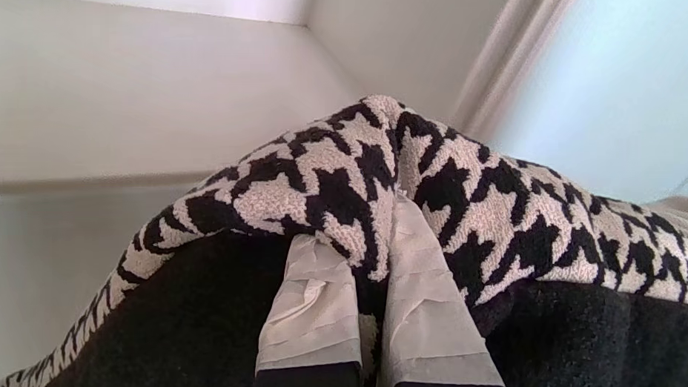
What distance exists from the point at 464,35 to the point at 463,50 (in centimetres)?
1.9

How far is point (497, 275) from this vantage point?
143 mm

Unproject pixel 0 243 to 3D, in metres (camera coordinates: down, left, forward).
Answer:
(0.084, 0.579, 0.768)

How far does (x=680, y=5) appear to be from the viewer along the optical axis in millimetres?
636

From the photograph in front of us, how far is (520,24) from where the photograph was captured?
588 millimetres

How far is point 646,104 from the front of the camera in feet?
2.514

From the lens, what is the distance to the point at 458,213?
143 millimetres

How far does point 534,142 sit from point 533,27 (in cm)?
17.5

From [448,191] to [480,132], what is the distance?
0.529m

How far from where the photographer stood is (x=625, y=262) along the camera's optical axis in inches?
6.31

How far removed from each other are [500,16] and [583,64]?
118 millimetres

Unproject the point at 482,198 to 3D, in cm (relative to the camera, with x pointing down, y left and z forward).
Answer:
(0.2, -4.1, 14.5)

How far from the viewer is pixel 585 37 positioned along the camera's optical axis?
1.937 ft

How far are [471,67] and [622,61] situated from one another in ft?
0.638

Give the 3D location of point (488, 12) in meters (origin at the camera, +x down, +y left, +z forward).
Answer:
(-0.230, -0.184, 0.639)

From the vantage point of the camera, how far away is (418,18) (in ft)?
2.497

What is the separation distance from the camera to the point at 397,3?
809mm

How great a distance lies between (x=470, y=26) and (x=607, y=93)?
0.217 metres
